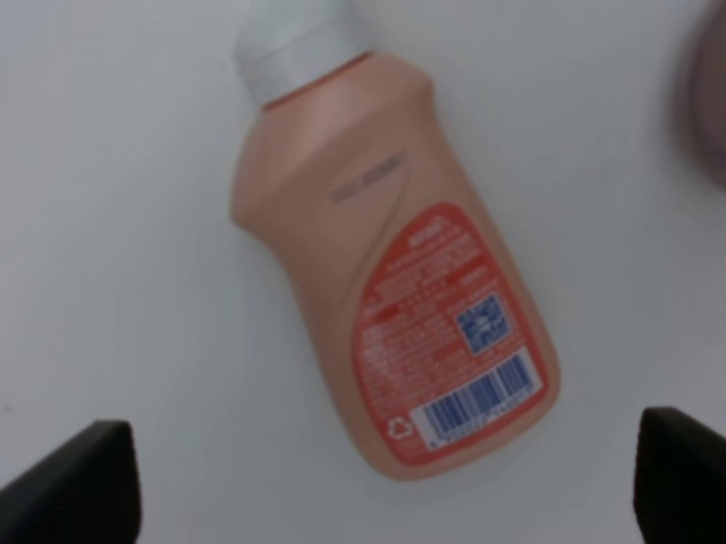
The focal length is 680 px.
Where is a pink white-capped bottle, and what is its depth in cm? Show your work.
Location: (396, 305)
Opposite edges: (285, 268), (468, 183)
Span in pixels = sqrt((468 - 285)^2 + (268 - 183)^2) = 202 px
Physical span ≈ 4.6 cm
Distance from the camera = focal length * physical span / span in pixels = 680 * 4.6 / 202 = 15.5 cm
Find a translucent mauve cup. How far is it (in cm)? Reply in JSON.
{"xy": [708, 103], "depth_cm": 17.7}
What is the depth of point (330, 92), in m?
0.142
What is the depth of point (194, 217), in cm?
17.3
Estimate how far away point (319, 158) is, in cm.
14.2
